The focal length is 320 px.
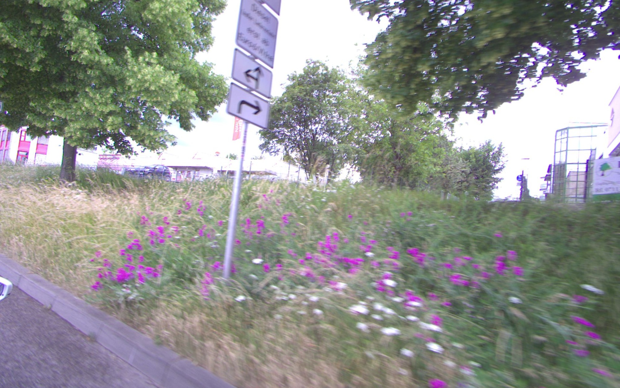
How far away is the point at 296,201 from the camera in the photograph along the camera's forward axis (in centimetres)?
708

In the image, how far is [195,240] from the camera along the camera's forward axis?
543 cm

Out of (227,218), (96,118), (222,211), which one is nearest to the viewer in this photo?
(227,218)

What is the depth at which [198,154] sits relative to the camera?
55.4 m

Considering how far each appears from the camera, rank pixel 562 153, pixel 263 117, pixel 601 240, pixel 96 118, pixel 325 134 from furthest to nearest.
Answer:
1. pixel 562 153
2. pixel 325 134
3. pixel 96 118
4. pixel 601 240
5. pixel 263 117

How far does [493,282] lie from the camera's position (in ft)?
11.3

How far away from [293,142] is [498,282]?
1207 centimetres

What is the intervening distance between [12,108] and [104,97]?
4.62m

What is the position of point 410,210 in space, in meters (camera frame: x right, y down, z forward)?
(1.91, 0.15, 6.11)

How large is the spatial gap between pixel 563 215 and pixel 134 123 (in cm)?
1012

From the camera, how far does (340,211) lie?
631 cm

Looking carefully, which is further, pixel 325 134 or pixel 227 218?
pixel 325 134

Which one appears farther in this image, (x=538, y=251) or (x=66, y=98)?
(x=66, y=98)

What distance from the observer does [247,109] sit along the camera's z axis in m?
3.38

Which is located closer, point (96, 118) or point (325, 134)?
point (96, 118)

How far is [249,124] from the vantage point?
3471 millimetres

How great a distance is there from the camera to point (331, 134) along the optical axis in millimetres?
13487

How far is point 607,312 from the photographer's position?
3.58 m

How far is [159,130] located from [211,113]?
342 cm

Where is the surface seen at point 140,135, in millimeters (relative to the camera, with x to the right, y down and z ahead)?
(-4622, -1744, 8632)

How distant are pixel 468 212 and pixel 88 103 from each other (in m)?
9.21

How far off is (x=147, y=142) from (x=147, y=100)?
40.8 inches

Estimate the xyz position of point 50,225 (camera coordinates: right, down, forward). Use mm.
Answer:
(-3841, 317, 4684)
